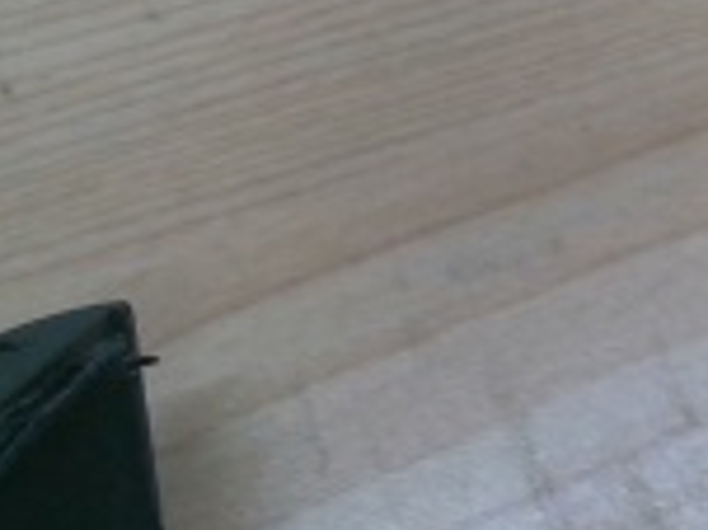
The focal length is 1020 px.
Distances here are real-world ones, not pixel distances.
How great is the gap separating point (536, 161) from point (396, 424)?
3.3 cm

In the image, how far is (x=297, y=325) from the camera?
10.8 centimetres

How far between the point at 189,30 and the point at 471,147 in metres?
0.039

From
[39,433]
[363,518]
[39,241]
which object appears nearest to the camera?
[39,433]

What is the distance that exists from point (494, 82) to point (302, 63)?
0.075 feet

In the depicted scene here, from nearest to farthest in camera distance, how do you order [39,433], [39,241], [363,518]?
[39,433], [363,518], [39,241]

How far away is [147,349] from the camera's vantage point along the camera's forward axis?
0.109m

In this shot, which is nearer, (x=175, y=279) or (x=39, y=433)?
(x=39, y=433)

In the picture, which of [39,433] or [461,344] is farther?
[461,344]

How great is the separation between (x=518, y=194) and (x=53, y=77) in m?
0.057

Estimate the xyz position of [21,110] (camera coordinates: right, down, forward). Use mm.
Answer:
(-38, -18, 127)

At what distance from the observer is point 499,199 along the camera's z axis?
0.111m

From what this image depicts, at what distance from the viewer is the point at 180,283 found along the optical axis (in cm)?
11.2

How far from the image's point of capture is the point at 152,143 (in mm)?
122

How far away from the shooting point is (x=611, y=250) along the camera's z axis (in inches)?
4.14

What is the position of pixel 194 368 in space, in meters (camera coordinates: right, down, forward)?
(-0.016, 0.010, 0.108)

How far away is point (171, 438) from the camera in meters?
0.105

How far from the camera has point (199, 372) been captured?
4.23 inches

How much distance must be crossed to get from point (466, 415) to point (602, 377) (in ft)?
0.046

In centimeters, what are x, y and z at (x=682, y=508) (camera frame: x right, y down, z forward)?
(3.1, 2.3, 9.2)

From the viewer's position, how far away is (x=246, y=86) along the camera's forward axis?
0.123 metres

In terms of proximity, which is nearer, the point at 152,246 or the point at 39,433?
the point at 39,433
